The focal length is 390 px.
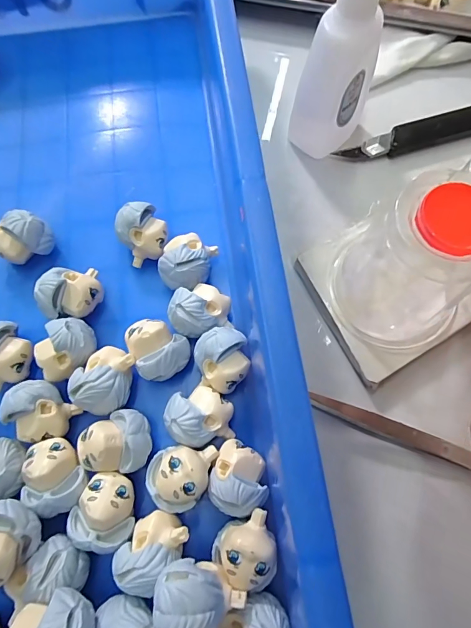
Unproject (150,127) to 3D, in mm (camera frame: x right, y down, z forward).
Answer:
(-49, -107, 223)

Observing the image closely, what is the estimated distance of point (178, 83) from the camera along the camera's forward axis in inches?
9.22

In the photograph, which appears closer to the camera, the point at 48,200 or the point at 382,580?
the point at 382,580

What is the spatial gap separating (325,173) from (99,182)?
4.91 inches

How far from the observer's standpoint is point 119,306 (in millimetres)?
191

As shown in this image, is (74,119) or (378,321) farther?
(74,119)

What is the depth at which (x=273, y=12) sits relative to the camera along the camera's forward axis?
0.247 meters

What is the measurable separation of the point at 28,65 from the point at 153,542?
0.271 metres

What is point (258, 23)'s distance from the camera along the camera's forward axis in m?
0.250

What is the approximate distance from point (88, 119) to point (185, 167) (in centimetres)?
6.4

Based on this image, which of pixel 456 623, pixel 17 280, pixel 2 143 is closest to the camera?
pixel 456 623

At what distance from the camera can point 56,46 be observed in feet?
0.794

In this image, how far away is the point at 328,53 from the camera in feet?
0.552

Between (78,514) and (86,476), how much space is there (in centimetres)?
1.3

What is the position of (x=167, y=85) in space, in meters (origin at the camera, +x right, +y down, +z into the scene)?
(-0.041, -0.137, 0.234)

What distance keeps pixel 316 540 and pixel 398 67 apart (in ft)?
0.839

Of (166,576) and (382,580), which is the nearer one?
(166,576)

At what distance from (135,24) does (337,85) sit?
0.149 m

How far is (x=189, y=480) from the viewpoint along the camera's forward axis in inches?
5.61

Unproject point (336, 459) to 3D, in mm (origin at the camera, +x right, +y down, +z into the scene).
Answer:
(44, 63, 169)

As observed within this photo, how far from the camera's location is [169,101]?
0.754 ft

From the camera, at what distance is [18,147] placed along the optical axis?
0.220m

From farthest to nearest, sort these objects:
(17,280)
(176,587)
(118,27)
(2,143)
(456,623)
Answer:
(118,27) > (2,143) > (17,280) > (456,623) > (176,587)
